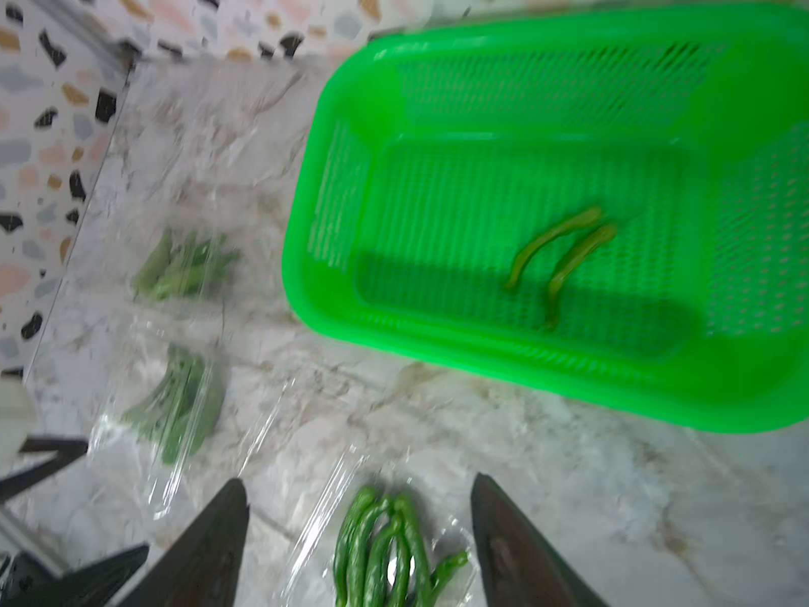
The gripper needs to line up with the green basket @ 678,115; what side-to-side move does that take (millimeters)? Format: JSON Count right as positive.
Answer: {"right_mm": 267}
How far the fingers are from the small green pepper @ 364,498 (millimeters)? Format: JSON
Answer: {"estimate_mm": 267}
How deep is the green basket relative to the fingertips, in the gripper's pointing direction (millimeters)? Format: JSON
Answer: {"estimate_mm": 263}
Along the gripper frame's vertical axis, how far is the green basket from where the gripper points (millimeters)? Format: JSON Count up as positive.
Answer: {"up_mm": 91}
